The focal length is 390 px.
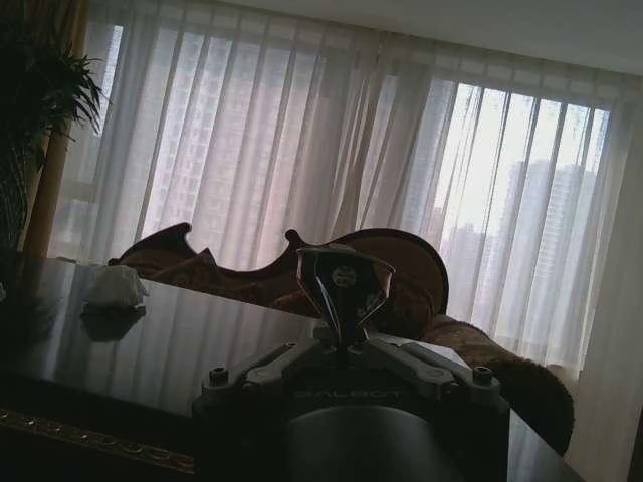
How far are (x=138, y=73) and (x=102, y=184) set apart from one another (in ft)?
2.55

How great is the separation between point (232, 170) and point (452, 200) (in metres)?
1.43

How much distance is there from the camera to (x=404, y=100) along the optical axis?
8.305 ft

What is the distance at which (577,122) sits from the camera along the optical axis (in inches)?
96.88

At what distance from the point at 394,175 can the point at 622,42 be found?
1314 mm

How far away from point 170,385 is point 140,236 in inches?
97.49

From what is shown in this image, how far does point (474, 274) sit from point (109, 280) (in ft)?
7.69

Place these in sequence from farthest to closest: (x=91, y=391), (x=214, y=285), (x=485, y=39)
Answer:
(x=485, y=39) > (x=214, y=285) > (x=91, y=391)

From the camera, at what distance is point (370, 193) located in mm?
2521

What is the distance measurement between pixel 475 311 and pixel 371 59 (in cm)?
174.3

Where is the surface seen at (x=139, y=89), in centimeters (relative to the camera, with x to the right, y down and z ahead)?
(-118.6, -103.1, 260.6)

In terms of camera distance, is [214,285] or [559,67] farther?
[559,67]

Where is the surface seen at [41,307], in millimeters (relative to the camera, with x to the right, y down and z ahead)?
(-321, 74, 454)

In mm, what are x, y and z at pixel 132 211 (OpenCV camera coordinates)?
(-1226, -217, 2599)

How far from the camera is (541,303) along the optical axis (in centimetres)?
245.2

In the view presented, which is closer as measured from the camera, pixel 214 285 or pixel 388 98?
pixel 214 285

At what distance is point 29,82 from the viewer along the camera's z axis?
5.958 feet

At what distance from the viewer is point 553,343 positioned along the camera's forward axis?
2453 mm

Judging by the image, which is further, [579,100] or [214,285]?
[579,100]

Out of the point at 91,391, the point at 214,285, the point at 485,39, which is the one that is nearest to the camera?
the point at 91,391

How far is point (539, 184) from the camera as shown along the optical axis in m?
2.46

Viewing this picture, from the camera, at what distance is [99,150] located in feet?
8.59

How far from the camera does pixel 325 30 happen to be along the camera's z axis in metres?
2.53
